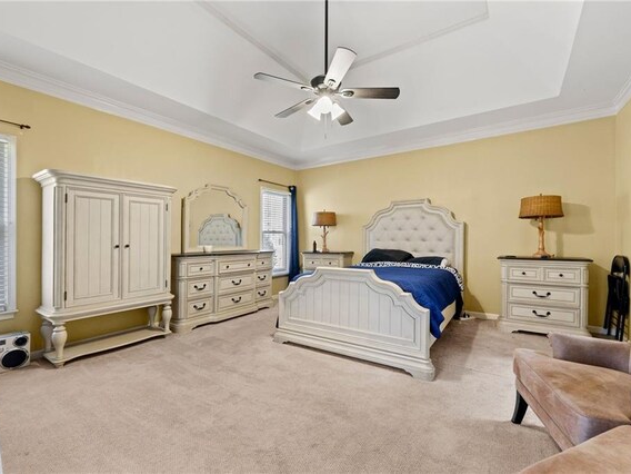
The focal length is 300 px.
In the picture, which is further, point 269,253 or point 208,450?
point 269,253

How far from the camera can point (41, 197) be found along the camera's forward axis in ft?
9.74

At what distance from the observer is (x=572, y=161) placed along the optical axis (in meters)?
3.62

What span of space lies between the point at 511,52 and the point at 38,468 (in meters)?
4.82

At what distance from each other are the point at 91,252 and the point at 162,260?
0.69 m

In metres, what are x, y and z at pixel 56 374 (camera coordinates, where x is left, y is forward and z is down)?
(2.14, 2.55, 1.13)

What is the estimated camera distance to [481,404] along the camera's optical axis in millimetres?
2021

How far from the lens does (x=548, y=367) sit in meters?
1.55

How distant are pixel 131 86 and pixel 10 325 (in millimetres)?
2517

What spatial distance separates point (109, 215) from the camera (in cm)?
304

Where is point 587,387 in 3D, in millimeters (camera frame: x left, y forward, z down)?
(-1245, 1354, 689)

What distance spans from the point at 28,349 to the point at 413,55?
4819 millimetres

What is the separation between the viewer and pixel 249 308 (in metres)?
4.49

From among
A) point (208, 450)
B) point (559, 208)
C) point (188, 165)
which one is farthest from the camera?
point (188, 165)

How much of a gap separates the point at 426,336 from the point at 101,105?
4039 mm

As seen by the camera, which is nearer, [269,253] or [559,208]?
[559,208]

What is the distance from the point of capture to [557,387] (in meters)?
1.38

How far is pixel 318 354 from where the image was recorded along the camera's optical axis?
293 centimetres

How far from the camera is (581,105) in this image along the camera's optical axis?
3444 mm

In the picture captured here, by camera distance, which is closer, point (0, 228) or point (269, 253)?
point (0, 228)

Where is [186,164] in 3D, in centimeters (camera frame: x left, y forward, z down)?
(177, 419, -100)

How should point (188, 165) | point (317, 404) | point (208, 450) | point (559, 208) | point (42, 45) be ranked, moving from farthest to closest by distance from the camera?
point (188, 165) > point (559, 208) > point (42, 45) > point (317, 404) > point (208, 450)

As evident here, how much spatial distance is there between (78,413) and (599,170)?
5.44 metres
